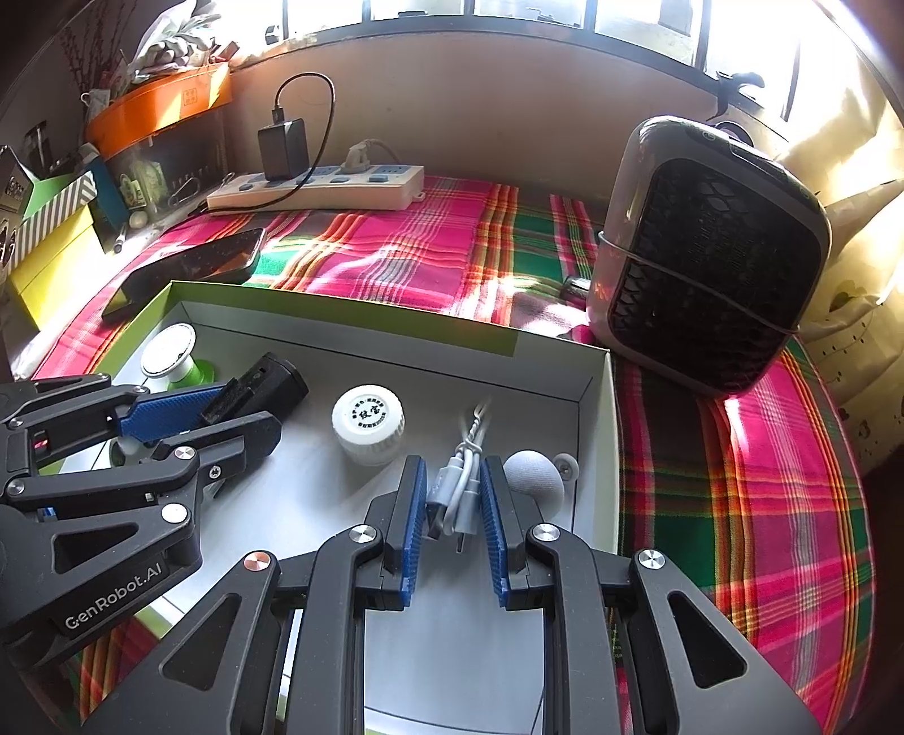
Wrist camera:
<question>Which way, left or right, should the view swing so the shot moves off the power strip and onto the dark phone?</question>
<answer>Left</answer>
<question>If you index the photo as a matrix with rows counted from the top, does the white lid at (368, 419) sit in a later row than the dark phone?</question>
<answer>Yes</answer>
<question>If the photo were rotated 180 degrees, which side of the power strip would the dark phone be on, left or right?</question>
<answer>Right</answer>
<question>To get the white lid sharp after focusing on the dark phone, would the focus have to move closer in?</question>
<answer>Yes</answer>
